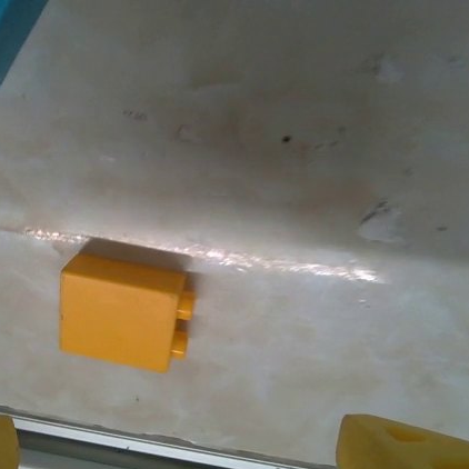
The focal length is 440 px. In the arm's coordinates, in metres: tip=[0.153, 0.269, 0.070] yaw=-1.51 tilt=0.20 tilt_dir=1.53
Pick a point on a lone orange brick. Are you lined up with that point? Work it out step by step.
Lone orange brick: at (122, 311)
Spot straight below the gripper: (211, 299)
Offset right in the picture ≈ -0.026 m
Offset up in the picture ≈ 0.002 m
Picture right, in the arm's axes = (cos(yaw), sin(yaw)) = (cos(-1.51), sin(-1.51)) = (0.061, -0.998)
Picture up, in the arm's axes = (-sin(yaw), cos(yaw)) = (0.998, 0.061)
Move = offset right · picture right + offset up · picture up = -0.026 · (0.061, -0.998) + 0.002 · (0.998, 0.061) = (0.000, 0.026) m
Goal = tip + move = (0.153, 0.269) + (0.000, 0.026) = (0.153, 0.295) m
Length of the move = √(0.000² + 0.026²) = 0.026 m
Lined up (within 0.02 m)? 0.026 ≥ 0.02, so no
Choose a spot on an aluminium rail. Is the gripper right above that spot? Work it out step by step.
Aluminium rail: at (152, 467)
Spot straight below the gripper: (211, 299)
Offset right in the picture ≈ -0.025 m
Offset up in the picture ≈ -0.091 m
Picture right, in the arm's axes = (cos(yaw), sin(yaw)) = (cos(-1.51), sin(-1.51)) = (0.061, -0.998)
Picture up, in the arm's axes = (-sin(yaw), cos(yaw)) = (0.998, 0.061)
Move = offset right · picture right + offset up · picture up = -0.025 · (0.061, -0.998) + (-0.091) · (0.998, 0.061) = (-0.092, 0.019) m
Goal = tip + move = (0.153, 0.269) + (-0.092, 0.019) = (0.061, 0.288) m
Length of the move = √((-0.092)² + 0.019²) = 0.094 m
Lined up (within 0.02 m)? 0.094 ≥ 0.02, so no
